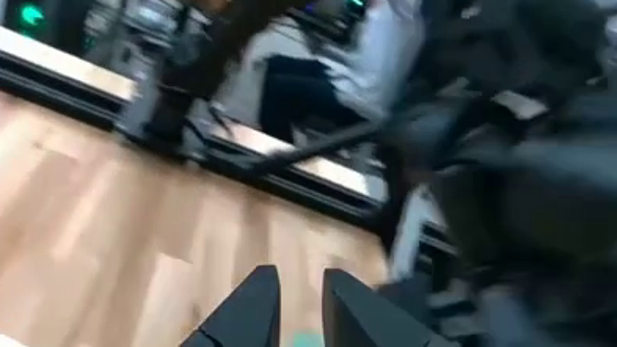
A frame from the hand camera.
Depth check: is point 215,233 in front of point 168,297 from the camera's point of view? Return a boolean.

False

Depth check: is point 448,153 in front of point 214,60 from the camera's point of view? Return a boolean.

True

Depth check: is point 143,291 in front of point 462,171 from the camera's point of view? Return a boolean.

False

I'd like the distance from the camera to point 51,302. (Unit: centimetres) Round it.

~43 cm.

